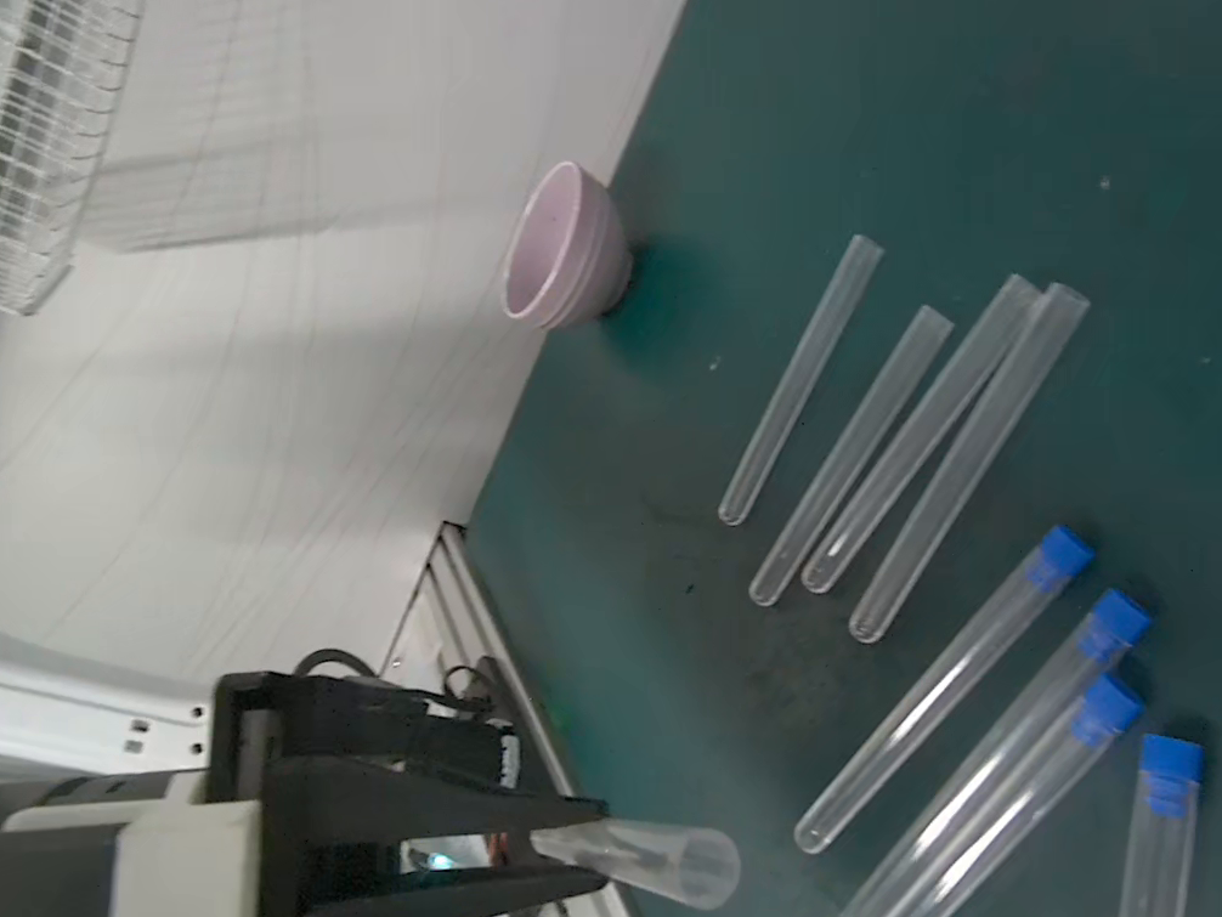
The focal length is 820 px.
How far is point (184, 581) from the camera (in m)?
0.701
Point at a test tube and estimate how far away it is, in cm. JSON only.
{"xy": [1059, 558], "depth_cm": 28.2}
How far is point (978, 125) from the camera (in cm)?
37.6
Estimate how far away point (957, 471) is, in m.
0.333
